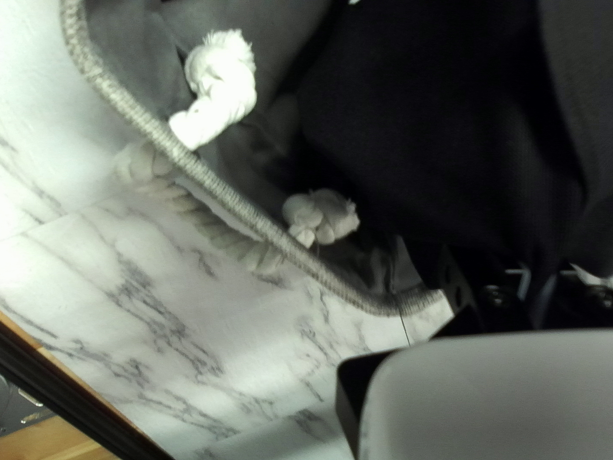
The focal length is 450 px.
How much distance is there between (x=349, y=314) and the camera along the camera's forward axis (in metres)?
0.403

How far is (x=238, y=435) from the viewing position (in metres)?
0.482

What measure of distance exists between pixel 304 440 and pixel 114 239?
33.8cm

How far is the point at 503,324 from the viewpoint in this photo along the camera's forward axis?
0.103m

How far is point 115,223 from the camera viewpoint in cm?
30.2

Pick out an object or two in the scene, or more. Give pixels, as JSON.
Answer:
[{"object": "rope", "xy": [210, 226]}]

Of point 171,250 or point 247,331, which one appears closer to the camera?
point 171,250

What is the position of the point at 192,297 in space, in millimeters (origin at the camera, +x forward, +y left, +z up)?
(353, 90, -53)

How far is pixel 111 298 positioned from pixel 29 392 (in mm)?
115

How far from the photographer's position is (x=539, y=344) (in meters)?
0.078

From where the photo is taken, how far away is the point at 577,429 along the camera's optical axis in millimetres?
64

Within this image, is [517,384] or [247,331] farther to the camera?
[247,331]

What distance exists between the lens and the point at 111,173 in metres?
0.280

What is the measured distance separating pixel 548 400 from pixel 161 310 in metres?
0.327

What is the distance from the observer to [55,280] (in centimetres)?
31.9

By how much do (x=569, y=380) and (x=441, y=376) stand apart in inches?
0.78

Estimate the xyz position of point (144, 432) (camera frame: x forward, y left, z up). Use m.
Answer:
(0.445, 0.161, -0.201)

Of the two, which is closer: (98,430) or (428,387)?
(428,387)
